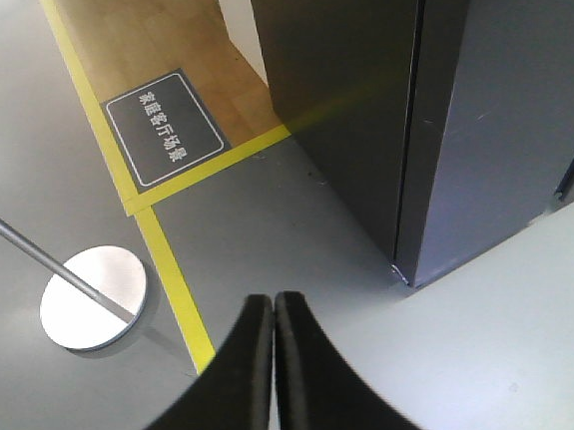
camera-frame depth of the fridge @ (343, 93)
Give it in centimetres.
It's roughly 91.1 cm from the lens.

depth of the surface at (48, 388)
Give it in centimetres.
It's roughly 117.9 cm from the lens.

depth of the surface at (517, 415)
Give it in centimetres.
It's roughly 100.6 cm from the lens.

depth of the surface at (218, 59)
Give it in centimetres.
It's roughly 166.2 cm from the lens.

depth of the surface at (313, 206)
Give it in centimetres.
It's roughly 130.8 cm from the lens.

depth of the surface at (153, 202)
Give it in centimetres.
It's roughly 140.7 cm from the lens.

